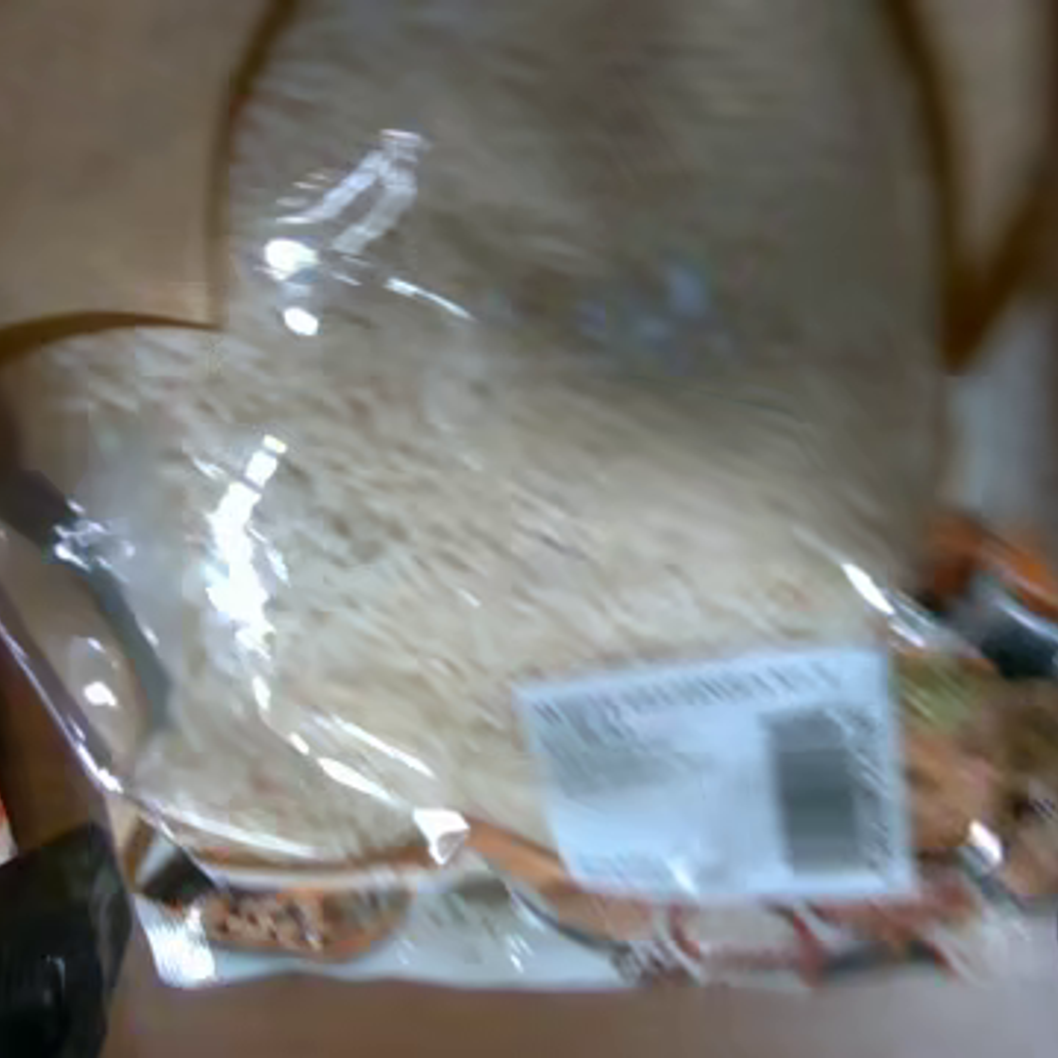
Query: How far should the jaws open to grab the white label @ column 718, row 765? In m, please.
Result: about 0.049 m
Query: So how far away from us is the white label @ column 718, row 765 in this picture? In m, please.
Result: about 0.130 m
